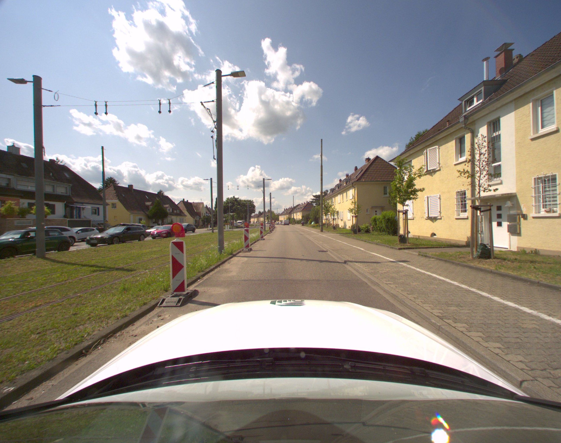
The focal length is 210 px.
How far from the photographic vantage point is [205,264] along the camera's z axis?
6.87 m

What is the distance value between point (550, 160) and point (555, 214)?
1855mm

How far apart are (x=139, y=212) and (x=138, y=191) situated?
348 inches

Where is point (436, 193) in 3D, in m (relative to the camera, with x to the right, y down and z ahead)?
(9.35, -1.62, 12.89)

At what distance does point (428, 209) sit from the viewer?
43.6 feet

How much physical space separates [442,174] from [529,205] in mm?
4850

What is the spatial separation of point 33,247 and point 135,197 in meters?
41.8

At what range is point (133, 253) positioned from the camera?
11.6 metres

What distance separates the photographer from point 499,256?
271 inches

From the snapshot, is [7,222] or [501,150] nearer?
[501,150]

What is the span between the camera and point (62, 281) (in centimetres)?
599

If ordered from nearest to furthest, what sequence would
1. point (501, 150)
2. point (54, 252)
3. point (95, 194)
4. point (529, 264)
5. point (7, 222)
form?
point (529, 264) → point (501, 150) → point (54, 252) → point (7, 222) → point (95, 194)

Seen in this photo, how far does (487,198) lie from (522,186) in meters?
1.42

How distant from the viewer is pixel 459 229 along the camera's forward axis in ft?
36.9

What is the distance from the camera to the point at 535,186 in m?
7.84

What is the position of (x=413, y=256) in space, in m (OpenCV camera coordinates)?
(4.86, 1.35, 7.89)

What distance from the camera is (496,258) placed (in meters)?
6.58

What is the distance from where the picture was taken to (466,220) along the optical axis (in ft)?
35.1

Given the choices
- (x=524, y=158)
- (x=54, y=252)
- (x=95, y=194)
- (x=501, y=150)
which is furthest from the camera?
(x=95, y=194)

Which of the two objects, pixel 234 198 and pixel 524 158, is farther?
pixel 234 198

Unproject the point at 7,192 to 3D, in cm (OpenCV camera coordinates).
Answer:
(-3019, -302, 2292)

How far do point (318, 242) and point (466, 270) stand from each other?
28.7 feet

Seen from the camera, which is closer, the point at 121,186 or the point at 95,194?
the point at 95,194
